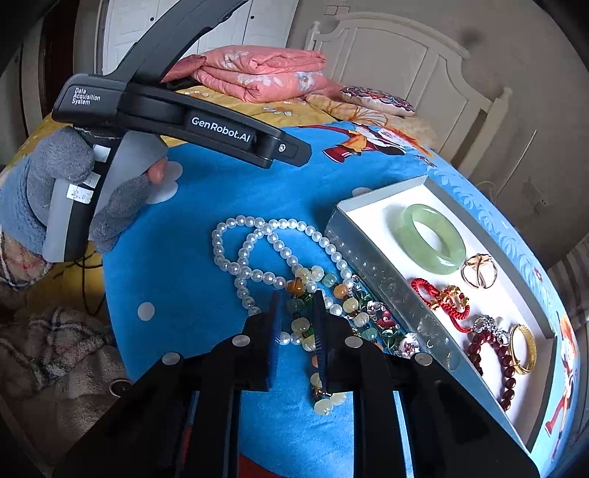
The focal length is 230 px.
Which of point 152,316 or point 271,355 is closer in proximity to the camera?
point 271,355

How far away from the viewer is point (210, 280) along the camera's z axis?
132mm

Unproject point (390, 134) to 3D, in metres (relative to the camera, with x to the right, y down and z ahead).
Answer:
(0.197, -0.226, 0.406)

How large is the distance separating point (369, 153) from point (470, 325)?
0.262 meters

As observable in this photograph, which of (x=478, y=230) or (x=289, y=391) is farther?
(x=478, y=230)

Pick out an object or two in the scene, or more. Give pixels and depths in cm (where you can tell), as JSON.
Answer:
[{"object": "green jade bangle", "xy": [433, 239]}, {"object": "red cord bracelet", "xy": [440, 300]}, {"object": "multicolour bead necklace", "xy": [296, 287]}, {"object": "grey jewelry box", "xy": [383, 294], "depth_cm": 14.0}, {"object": "pearl necklace", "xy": [254, 254]}, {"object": "dark red bead bracelet", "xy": [495, 353]}]

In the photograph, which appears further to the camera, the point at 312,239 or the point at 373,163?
the point at 373,163

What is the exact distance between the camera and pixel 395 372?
0.064 meters

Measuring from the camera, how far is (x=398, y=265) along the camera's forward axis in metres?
0.169

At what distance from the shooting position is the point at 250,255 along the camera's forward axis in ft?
0.493

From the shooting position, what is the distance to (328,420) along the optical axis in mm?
92

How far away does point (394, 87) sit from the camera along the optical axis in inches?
39.02

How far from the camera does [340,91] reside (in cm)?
93.0

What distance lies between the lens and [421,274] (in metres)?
0.168

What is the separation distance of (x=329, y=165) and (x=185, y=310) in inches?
8.42

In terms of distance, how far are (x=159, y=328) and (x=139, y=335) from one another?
1.4 centimetres

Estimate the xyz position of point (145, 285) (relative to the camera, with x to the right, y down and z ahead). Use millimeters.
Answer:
(-96, 27, 119)

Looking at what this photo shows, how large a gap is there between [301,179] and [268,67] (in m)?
0.904
